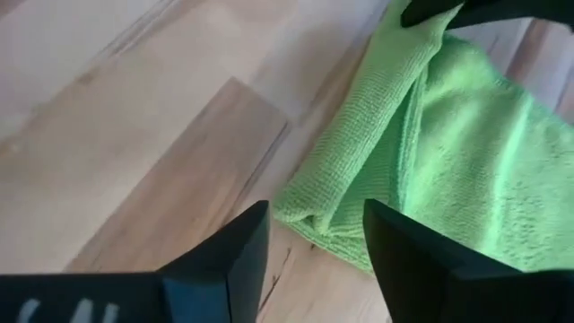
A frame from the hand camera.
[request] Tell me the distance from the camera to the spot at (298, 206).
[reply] Relative to the camera, the spot at (298, 206) sits at a depth of 12.7 centimeters.
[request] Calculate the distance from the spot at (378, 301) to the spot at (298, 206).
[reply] A straight line from the spot at (378, 301) to the spot at (298, 206) would be 6.3 centimeters long.
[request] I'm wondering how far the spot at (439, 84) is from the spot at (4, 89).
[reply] The real-world distance between the spot at (4, 89) and the spot at (439, 84) is approximately 20.6 centimeters.
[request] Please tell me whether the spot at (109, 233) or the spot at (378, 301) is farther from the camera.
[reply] Of the spot at (109, 233) and the spot at (378, 301), the one farther from the camera is the spot at (378, 301).
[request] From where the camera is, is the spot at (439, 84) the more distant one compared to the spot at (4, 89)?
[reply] yes
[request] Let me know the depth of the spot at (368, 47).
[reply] The camera depth at the spot at (368, 47) is 16.4 centimeters.
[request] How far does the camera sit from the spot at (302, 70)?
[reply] The range from the camera to the spot at (302, 70) is 15.1 centimeters.
